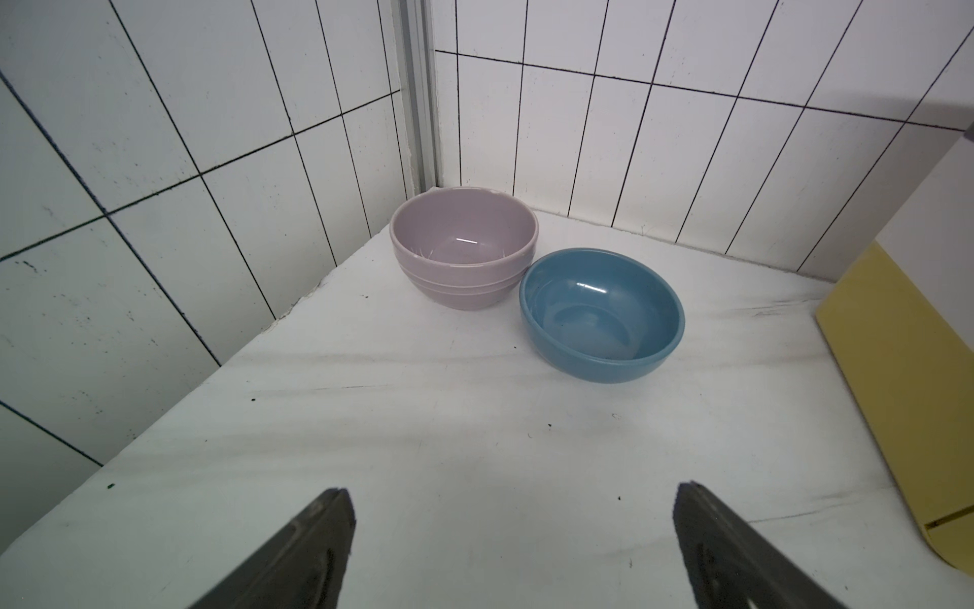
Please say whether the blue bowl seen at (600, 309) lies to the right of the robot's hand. yes
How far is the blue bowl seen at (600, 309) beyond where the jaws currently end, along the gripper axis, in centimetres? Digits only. 17.9
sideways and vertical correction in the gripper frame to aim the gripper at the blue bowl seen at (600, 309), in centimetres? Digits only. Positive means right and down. (7.9, 3.7)
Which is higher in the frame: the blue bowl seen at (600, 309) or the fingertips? the blue bowl seen at (600, 309)
